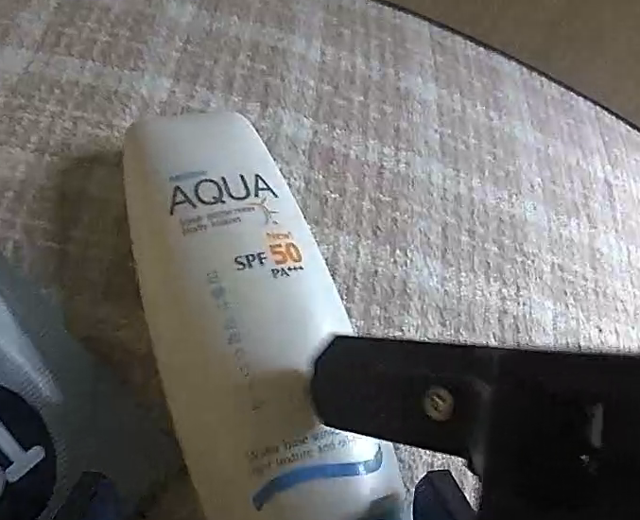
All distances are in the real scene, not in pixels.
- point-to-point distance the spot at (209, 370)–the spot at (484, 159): 0.135m
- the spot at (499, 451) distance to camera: 0.066m
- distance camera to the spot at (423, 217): 0.177m
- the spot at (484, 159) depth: 0.201m
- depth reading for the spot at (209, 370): 0.107m
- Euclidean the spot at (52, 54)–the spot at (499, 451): 0.165m
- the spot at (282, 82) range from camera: 0.183m
